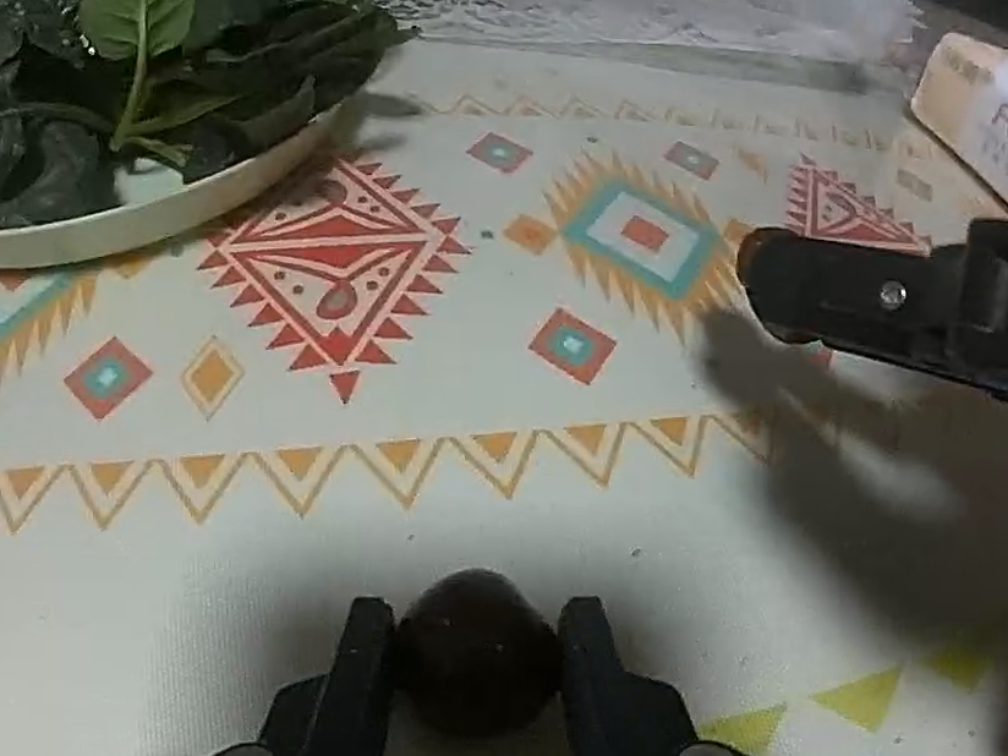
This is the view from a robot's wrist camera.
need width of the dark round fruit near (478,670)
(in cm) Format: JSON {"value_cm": 2.5}
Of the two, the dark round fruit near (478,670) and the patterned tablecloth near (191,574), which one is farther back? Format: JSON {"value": "patterned tablecloth"}
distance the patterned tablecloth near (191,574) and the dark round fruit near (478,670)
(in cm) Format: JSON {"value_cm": 6.2}
